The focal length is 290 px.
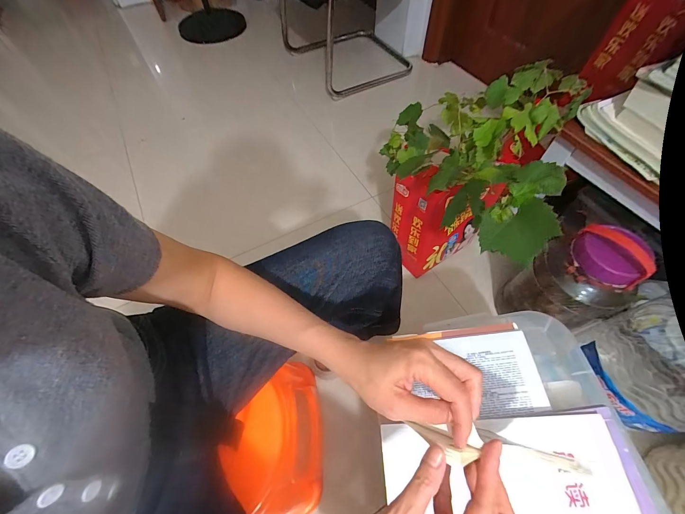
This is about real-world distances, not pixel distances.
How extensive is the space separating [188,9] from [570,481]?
2730mm

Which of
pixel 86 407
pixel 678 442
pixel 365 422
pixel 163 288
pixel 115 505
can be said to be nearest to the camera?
pixel 86 407

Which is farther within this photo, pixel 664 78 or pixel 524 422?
pixel 664 78

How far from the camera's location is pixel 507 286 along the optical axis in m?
0.823

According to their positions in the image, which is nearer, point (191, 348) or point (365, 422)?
point (191, 348)

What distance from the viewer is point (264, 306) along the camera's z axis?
0.335 m

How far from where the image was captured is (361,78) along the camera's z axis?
1420 mm

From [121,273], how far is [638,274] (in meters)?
0.790

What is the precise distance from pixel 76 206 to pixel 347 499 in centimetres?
116.3

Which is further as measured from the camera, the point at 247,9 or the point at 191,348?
the point at 247,9

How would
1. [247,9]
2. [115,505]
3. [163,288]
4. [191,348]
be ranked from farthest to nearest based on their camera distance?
[247,9]
[191,348]
[163,288]
[115,505]

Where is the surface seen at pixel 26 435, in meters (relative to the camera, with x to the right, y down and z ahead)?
(-0.173, 0.098, 0.161)

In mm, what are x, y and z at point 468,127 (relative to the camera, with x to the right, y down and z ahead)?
(251, -258, 587)

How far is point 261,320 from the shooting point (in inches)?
13.56

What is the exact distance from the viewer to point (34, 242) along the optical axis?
6.71 inches

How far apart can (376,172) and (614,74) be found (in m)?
0.709

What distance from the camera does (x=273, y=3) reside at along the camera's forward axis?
141.5cm

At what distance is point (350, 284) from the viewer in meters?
0.433

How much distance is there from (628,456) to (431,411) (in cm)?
34.2

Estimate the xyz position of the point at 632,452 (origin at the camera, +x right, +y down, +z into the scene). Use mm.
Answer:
(375, 252, 381)

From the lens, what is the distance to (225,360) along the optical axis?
399mm

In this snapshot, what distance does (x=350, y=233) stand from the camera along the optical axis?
44.1cm

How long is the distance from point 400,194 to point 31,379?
709mm
